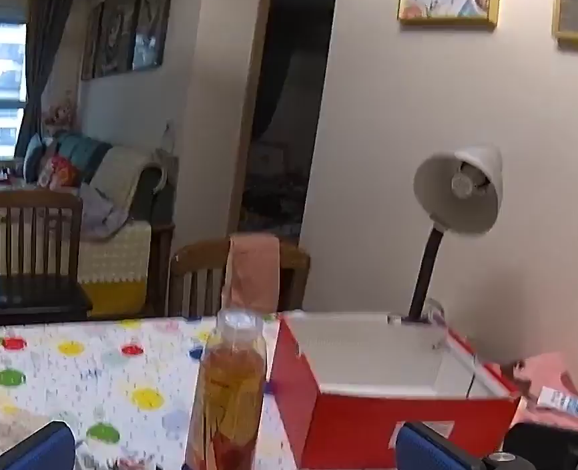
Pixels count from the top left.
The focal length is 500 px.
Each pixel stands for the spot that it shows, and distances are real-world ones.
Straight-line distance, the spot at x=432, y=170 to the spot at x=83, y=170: 278.4 cm.
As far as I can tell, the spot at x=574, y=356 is 83.5 cm from the camera.
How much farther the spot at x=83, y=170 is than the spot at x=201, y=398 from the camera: 257.6 cm.
